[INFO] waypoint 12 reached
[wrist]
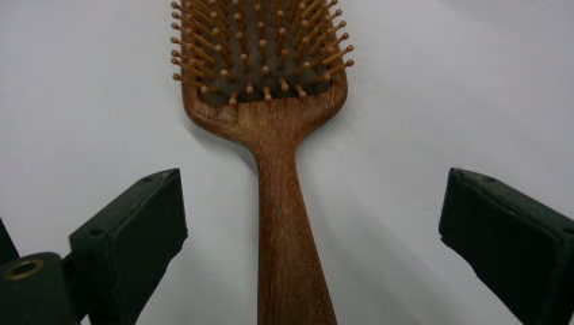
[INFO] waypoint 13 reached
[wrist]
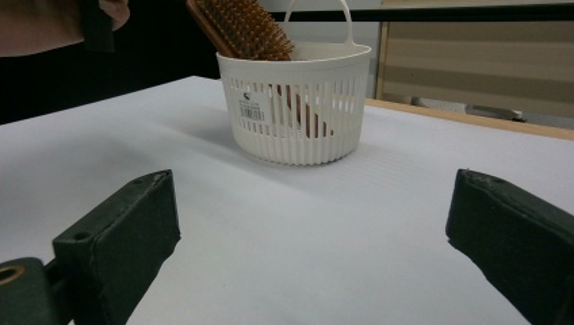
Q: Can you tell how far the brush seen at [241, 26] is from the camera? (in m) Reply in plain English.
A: The z-distance from the camera to the brush seen at [241, 26] is 0.304m.
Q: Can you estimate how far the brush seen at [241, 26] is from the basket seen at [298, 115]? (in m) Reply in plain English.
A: The estimated distance from the brush seen at [241, 26] to the basket seen at [298, 115] is 0.122m.
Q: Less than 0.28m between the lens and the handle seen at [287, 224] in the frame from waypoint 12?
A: yes
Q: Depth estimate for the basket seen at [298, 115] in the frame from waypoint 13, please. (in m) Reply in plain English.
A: The basket seen at [298, 115] in the frame from waypoint 13 lies at roughly 0.263m from the camera.
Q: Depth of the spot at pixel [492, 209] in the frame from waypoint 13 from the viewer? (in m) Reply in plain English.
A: Seen from the camera, the spot at pixel [492, 209] in the frame from waypoint 13 lies at a depth of 0.075m.
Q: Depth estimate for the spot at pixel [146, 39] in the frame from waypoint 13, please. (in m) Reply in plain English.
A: Along the camera's viewing axis, the spot at pixel [146, 39] in the frame from waypoint 13 is 1.212m out.
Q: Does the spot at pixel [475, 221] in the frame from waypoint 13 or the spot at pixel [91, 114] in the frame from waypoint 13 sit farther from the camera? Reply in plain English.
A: Comparing how far the spot at pixel [475, 221] in the frame from waypoint 13 and the spot at pixel [91, 114] in the frame from waypoint 13 are from the camera, the farther is the spot at pixel [91, 114] in the frame from waypoint 13.
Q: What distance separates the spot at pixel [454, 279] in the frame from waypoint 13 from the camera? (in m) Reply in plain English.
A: From where the picture was taken, the spot at pixel [454, 279] in the frame from waypoint 13 is about 0.169m away.
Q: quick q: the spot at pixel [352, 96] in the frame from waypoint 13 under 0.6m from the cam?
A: yes
